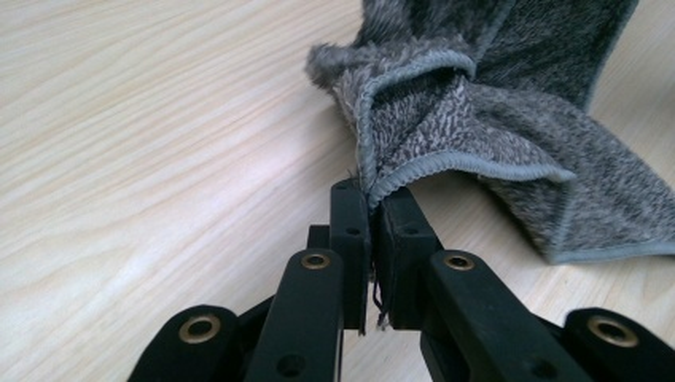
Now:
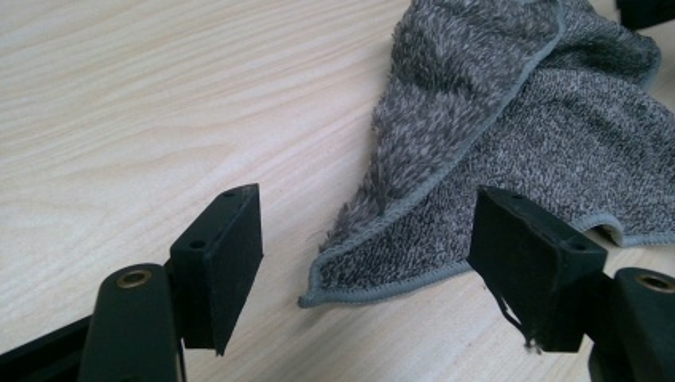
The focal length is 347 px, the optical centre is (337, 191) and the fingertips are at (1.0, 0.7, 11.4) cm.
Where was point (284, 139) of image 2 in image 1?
[193, 228]
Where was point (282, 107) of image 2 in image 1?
[192, 189]
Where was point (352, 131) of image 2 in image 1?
[272, 205]
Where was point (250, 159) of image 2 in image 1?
[154, 260]
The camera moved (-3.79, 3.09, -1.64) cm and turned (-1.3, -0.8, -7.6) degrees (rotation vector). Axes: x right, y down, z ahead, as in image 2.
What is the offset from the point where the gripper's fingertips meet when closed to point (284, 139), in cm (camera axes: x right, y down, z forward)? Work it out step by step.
Same point in image 1: (193, 228)
Lens distortion: small
With the camera's turn undone = (193, 228) rotated by (1.3, 0.8, 7.6) degrees = (196, 201)
Shift in x = 196 - 284 = -88 px
Pixels from centre = 196 - 337 = -141 px
Depth = (focal length · move right - pixels from centre · move ahead) / shift = (347 · (-3.79) - (-141) · (-1.64)) / (-88) = (-1315.13 - 231.24) / (-88) = -1546.37 / (-88) = 17.6 cm
Right of the camera = (x - centre x) · depth / focal length = (284 - 337) · 17.6 / 347 = -2.7 cm
Down from the camera = (y - centre y) · depth / focal length = (139 - 191) · 17.6 / 347 = -2.6 cm
From the fingertips = (right, down, depth) - fingertips = (-2.7, -2.6, 17.6) - (1.0, 0.7, 11.4) = (-3.7, -3.3, 6.2) cm
Would the fingertips close on that exact spot? no
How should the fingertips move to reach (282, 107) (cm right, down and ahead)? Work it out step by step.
Same point in image 1: (192, 189)
Lens distortion: small
With the camera's turn undone = (192, 189) rotated by (1.3, 0.8, 7.6) degrees = (200, 162)
Shift in x = 200 - 282 = -82 px
Pixels from centre = 200 - 337 = -137 px
Depth = (focal length · move right - pixels from centre · move ahead) / shift = (347 · (-3.79) - (-137) · (-1.64)) / (-82) = (-1315.13 - 224.68) / (-82) = -1539.81 / (-82) = 18.8 cm
Right of the camera = (x - centre x) · depth / focal length = (282 - 337) · 18.8 / 347 = -3.0 cm
Down from the camera = (y - centre y) · depth / focal length = (107 - 191) · 18.8 / 347 = -4.6 cm
From the fingertips = (right, down, depth) - fingertips = (-3.0, -4.6, 18.8) - (1.0, 0.7, 11.4) = (-4.0, -5.3, 7.4) cm
Would the fingertips close on that exact spot? no
